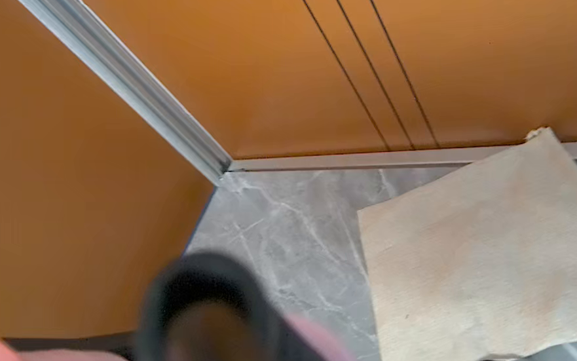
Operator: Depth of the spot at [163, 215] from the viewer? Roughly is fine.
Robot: From where the picture was taken, the spot at [163, 215] is about 749 millimetres away.
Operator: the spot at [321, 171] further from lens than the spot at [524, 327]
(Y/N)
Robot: Y
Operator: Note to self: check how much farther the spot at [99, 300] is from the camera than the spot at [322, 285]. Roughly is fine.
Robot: Taking the spot at [322, 285] as the reference, the spot at [99, 300] is farther away by 134 millimetres.
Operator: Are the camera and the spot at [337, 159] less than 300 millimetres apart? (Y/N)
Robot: N
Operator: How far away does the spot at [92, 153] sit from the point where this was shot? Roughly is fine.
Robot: The camera's distance to the spot at [92, 153] comes out to 660 millimetres.
